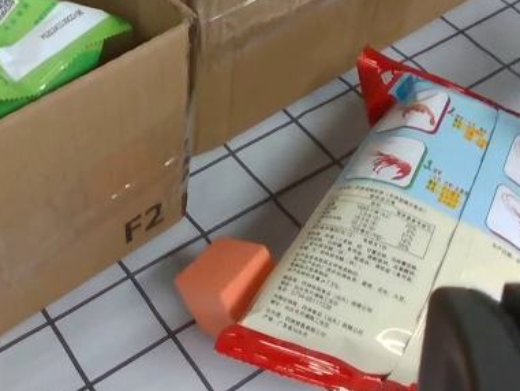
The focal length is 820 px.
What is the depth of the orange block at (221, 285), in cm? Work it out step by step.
True span ≈ 5.0 cm
Edge pixels: (192, 313), (264, 246)
Span in pixels = √((264 - 192)² + (313 - 246)²) = 98 px
Distance from the camera = focal length · true span / span in pixels = 820 · 5.0 / 98 = 41.8 cm
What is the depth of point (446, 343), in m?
0.102
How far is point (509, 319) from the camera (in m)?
0.100
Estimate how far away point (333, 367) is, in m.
0.361
